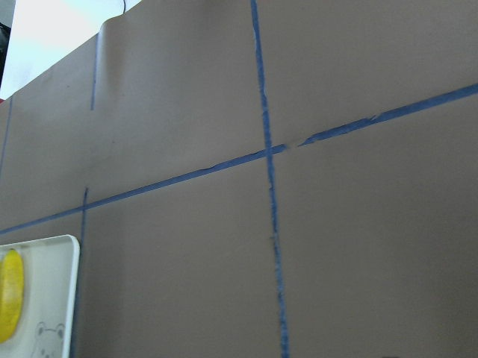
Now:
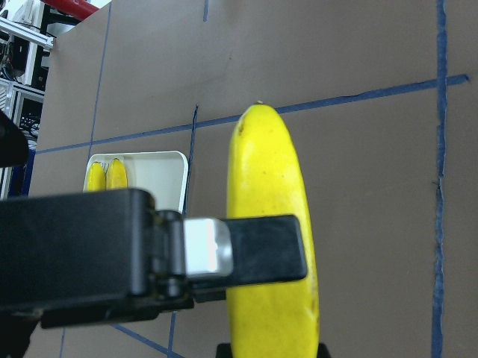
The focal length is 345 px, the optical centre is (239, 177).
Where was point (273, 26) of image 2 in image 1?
[146, 112]
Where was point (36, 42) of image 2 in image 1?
out of view
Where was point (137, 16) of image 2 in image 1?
[36, 108]
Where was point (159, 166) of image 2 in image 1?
[53, 251]
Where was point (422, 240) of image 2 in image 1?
[268, 292]
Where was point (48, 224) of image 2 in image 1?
out of view
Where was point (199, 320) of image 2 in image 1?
out of view
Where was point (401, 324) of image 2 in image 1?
out of view
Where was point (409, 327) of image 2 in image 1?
out of view
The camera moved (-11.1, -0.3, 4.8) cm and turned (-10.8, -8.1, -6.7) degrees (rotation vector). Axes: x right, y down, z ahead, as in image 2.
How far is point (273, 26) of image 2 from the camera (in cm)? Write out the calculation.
In image 1: (146, 112)
Lens distortion: small
Corrected for the turn = (146, 112) rotated by (10.8, 8.1, 6.7) degrees = (205, 36)
Parallax in x = 205 − 273 = -68 px
Pixels from centre = 205 − 239 = -34 px
Depth = (focal length × move right − pixels from centre × move ahead) / parallax = (345 × (-11.1) − (-34) × 4.8) / (-68) = (-3829.5 − (-163.2)) / (-68) = -3666.3 / (-68) = 53.9 cm
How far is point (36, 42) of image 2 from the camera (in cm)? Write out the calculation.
In image 1: out of view, so can't triangulate
Depth ≈ 117.5 cm
